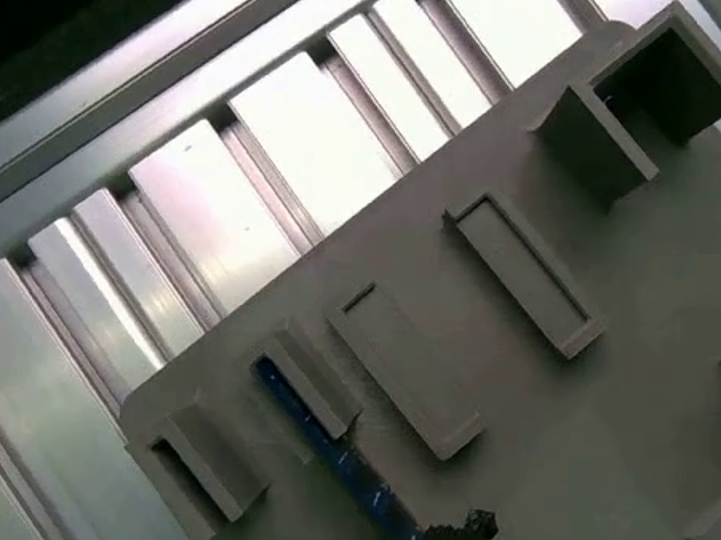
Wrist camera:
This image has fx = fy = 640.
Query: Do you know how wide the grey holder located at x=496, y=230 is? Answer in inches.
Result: The grey holder located at x=496, y=230: about 0.7 inches.
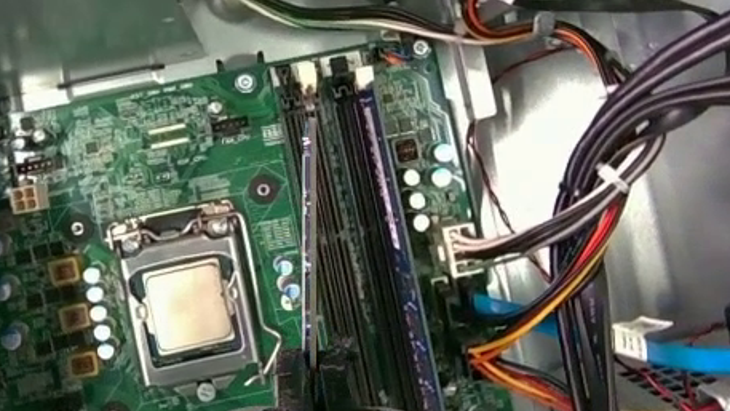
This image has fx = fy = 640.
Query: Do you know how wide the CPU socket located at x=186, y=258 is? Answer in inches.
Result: The CPU socket located at x=186, y=258: about 1.9 inches.
